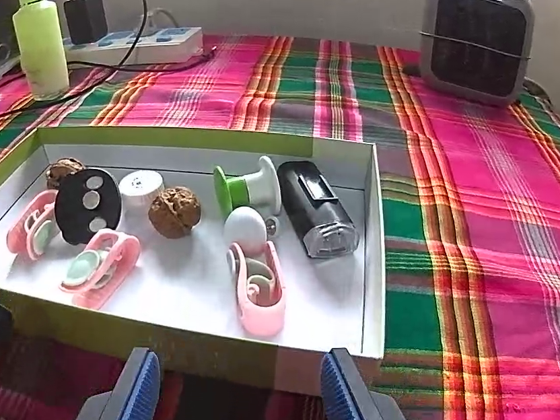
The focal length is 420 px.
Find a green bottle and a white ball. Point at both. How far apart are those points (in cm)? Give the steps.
Green bottle: pixel (35, 20), depth ~ 34.2 cm
White ball: pixel (244, 227), depth ~ 20.3 cm
Gap in the image plane ~ 31.2 cm
Depth gap = 34.2 - 20.3 = 13.9 cm
Straight-line distance = sqrt(gap in the image plane**2 + depth gap**2) = sqrt(31.2**2 + 13.9**2) = 34.2 cm
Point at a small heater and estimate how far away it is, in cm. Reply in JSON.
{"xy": [480, 23], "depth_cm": 30.3}
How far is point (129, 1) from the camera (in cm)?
57.6
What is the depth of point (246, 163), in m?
0.258
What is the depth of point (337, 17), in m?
0.537
